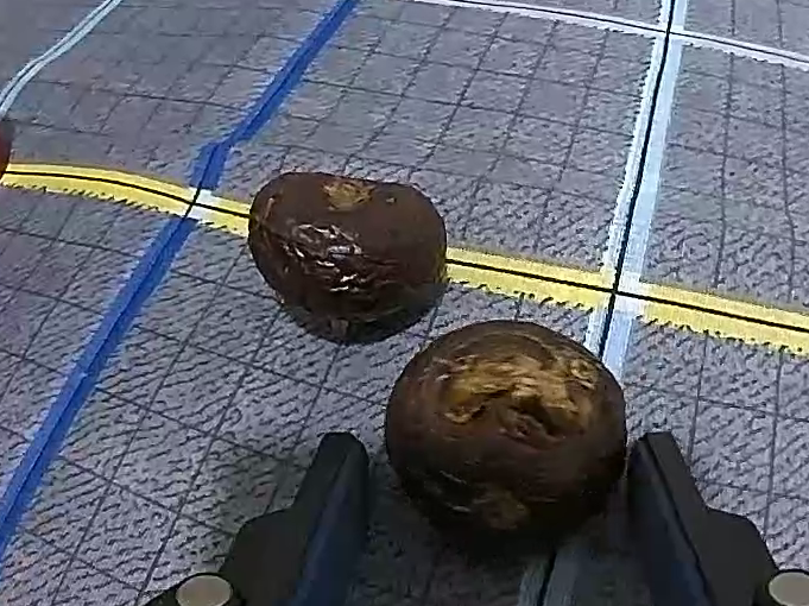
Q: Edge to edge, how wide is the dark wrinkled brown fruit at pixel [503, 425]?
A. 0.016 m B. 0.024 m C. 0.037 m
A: C.
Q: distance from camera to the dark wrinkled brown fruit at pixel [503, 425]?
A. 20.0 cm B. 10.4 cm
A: B.
